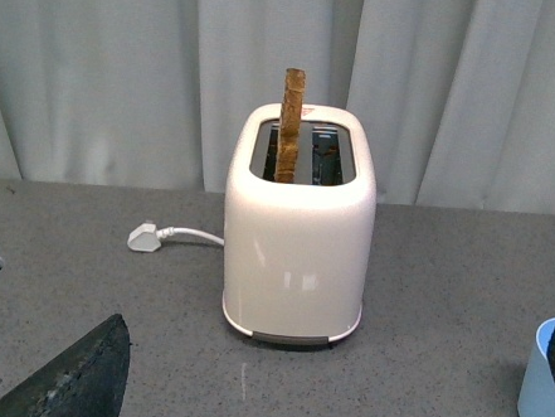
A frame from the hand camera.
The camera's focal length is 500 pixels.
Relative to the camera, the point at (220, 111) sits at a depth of 0.677 metres.
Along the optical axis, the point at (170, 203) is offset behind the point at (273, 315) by 0.264 metres.
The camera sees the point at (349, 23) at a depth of 0.627 metres.
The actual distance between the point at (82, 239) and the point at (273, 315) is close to 0.302 metres.
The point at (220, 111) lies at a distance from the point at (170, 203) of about 0.146 metres.
